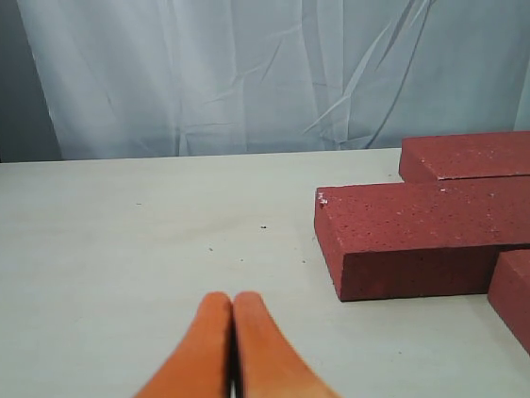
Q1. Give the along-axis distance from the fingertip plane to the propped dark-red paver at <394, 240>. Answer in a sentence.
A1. Ignoring sideways offset, the propped dark-red paver at <394, 240> is ahead of the fingertips along the gripper's pointing direction by 25.4 centimeters.

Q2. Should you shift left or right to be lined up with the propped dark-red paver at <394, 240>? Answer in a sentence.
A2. To reach the propped dark-red paver at <394, 240>, the hand has to go right.

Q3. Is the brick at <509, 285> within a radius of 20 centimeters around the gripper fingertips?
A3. no

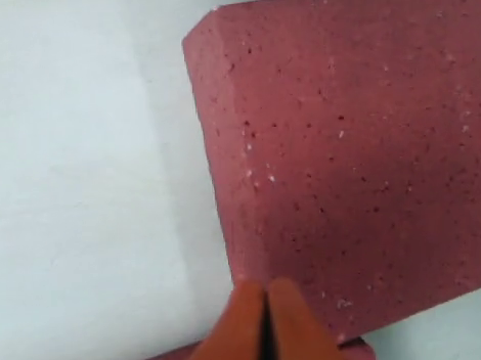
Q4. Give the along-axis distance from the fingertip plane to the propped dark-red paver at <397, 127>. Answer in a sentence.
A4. Ignoring sideways offset, the propped dark-red paver at <397, 127> is ahead of the fingertips along the gripper's pointing direction by 7.3 centimeters.

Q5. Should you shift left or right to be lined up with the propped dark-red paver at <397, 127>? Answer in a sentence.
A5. To reach the propped dark-red paver at <397, 127>, the hand has to go right.

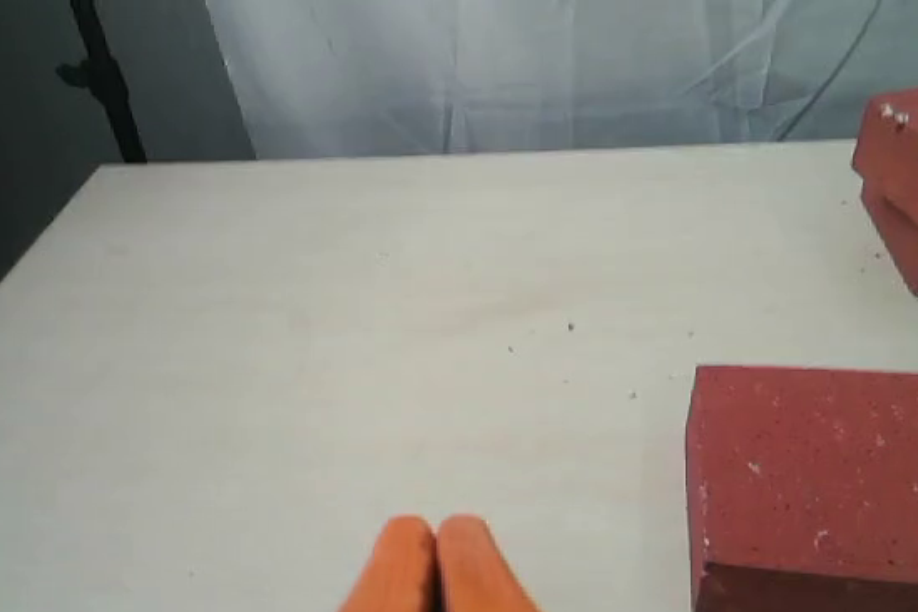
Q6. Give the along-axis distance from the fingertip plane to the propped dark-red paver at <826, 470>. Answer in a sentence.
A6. Ignoring sideways offset, the propped dark-red paver at <826, 470> is ahead of the fingertips along the gripper's pointing direction by 21.2 centimeters.

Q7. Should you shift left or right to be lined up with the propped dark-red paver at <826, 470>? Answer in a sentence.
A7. To reach the propped dark-red paver at <826, 470>, the hand has to go right.

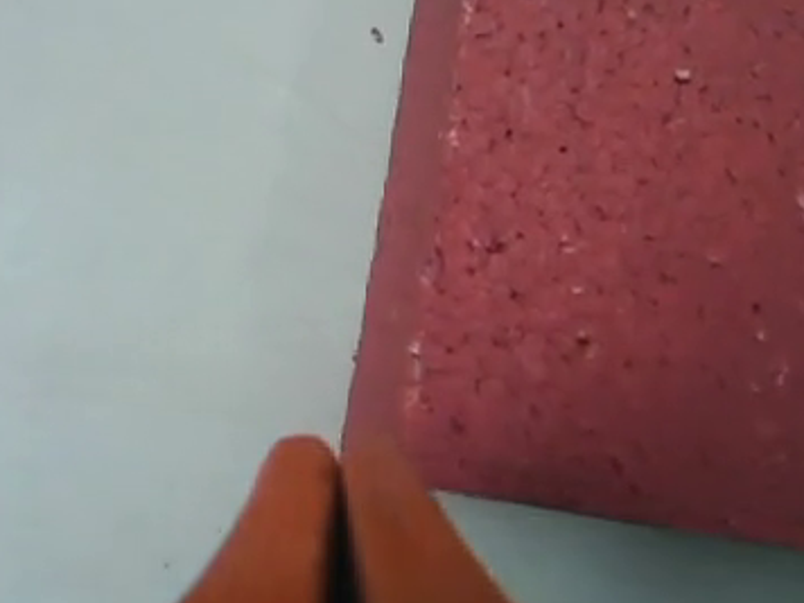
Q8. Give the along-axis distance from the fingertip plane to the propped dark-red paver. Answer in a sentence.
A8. Ignoring sideways offset, the propped dark-red paver is ahead of the fingertips along the gripper's pointing direction by 7.1 centimeters.

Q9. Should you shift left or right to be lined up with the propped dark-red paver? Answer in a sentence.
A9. To reach the propped dark-red paver, the hand has to go right.

